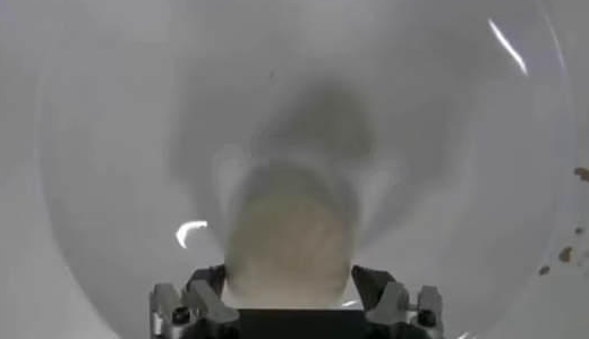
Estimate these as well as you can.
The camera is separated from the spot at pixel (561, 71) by 10 inches.
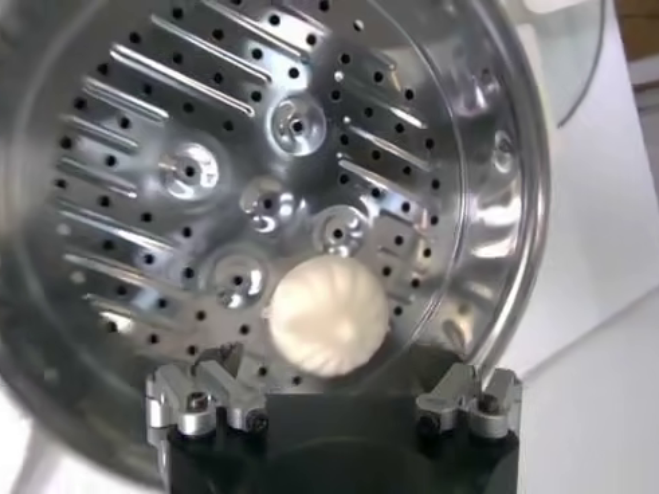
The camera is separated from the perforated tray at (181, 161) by 10 inches.
